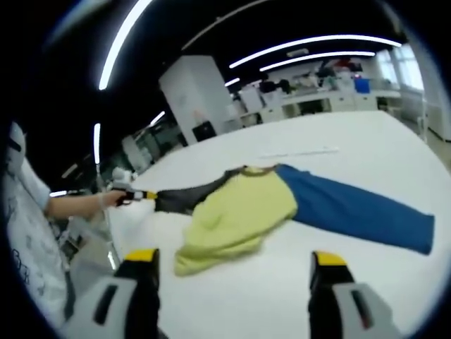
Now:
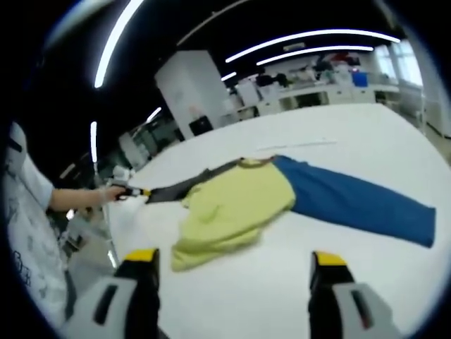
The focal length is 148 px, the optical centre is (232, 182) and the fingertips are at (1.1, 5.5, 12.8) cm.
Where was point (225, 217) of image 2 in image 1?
[228, 224]
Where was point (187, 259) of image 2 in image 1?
[190, 264]
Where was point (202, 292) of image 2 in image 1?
[205, 296]
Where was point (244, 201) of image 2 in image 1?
[247, 209]
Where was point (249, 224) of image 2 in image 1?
[251, 232]
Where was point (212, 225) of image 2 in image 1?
[216, 232]
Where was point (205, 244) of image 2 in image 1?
[208, 251]
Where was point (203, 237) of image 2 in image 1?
[206, 244]
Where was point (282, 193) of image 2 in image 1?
[284, 201]
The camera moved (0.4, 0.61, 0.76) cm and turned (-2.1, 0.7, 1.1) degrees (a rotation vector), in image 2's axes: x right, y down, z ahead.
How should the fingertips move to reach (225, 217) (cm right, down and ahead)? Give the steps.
Same point in image 1: (228, 224)
Lens distortion: small
With the camera's turn undone = (228, 224) rotated by (2.1, -0.7, -1.1) degrees = (227, 218)
Shift in x = 227 - 225 = 2 px, too small to triangulate
Estimated depth ≈ 29.5 cm
Right of the camera ≈ -1.5 cm
Down from the camera ≈ 7.2 cm
From the fingertips = (right, down, depth) - fingertips = (-1.5, 7.2, 29.5) - (1.1, 5.5, 12.8) = (-2.6, 1.7, 16.7) cm
If I closed now, would that point be between the fingertips? no
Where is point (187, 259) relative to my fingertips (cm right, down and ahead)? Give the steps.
Same point in image 1: (190, 264)
Lens distortion: too large to triangulate
Estimated depth ≈ 23.3 cm
Right of the camera ≈ -8.1 cm
Down from the camera ≈ 13.8 cm
From the fingertips = (right, down, depth) - fingertips = (-8.1, 13.8, 23.3) - (1.1, 5.5, 12.8) = (-9.2, 8.3, 10.5) cm
If I closed now, would that point be between the fingertips? no
